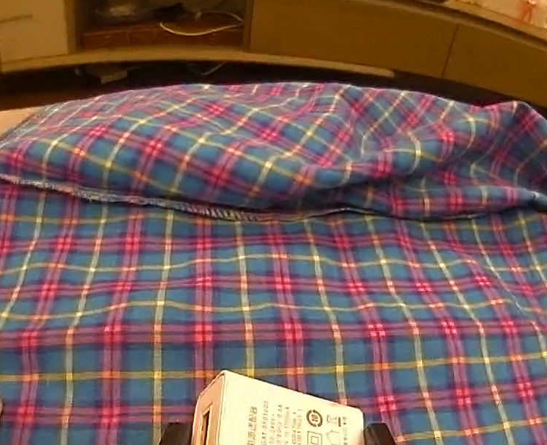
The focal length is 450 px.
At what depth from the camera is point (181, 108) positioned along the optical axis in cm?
21.3

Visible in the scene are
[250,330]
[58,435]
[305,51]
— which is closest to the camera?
[58,435]

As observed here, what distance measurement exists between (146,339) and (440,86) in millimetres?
1463

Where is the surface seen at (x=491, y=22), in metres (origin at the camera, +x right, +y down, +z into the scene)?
(0.630, -0.629, 1.149)

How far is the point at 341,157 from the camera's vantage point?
8.04 inches

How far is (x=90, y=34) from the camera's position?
3.805 ft

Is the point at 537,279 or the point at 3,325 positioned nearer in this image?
the point at 3,325

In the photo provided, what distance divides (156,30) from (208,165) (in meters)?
1.17

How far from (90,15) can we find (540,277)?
138.6cm

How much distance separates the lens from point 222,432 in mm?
95

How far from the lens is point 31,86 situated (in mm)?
1320

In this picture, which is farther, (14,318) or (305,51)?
(305,51)

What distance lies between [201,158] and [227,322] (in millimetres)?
71

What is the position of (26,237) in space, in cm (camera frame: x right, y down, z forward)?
(-10.5, 0.2, 17.4)

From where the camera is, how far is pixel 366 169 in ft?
0.64

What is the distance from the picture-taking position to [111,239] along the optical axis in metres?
0.18

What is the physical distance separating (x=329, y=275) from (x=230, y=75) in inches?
51.37

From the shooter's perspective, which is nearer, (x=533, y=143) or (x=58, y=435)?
(x=58, y=435)

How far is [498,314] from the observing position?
6.67 inches

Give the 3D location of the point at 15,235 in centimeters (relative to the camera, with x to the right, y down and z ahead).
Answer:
(-11.1, 0.1, 17.3)

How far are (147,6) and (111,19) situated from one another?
0.13 metres

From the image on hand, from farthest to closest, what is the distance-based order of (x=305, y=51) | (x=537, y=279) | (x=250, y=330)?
(x=305, y=51) > (x=537, y=279) > (x=250, y=330)

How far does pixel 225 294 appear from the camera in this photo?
0.16 metres
